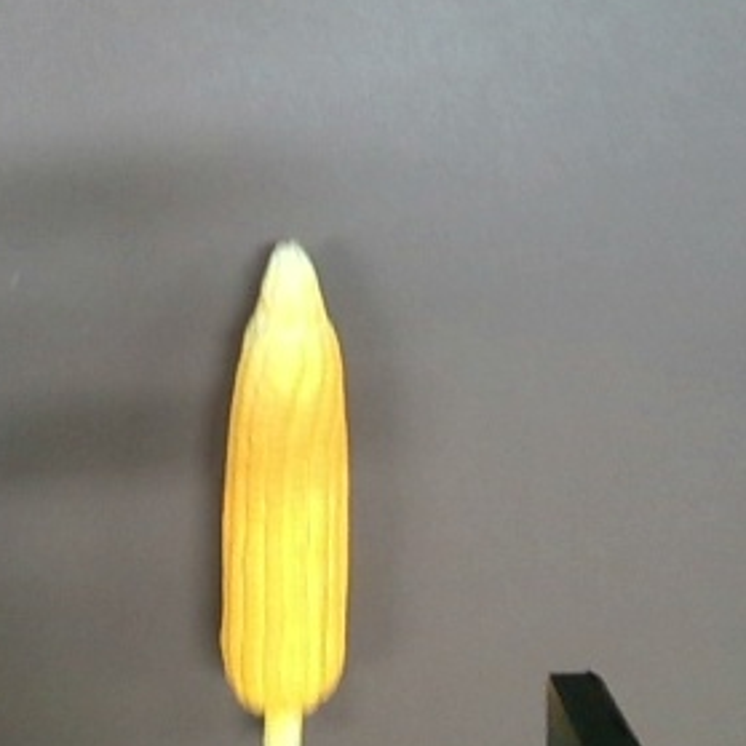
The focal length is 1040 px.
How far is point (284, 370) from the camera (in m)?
0.370
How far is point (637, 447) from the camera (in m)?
0.421
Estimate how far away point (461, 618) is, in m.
0.434
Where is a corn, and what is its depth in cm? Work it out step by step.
Location: (287, 466)
Endpoints: (225, 509), (346, 509)
Size in pixels = 346 - 225 = 121 px
Actual size ~ 4.4 cm
Depth = focal length * actual size / size in pixels = 1040 * 4.4 / 121 = 37.8 cm
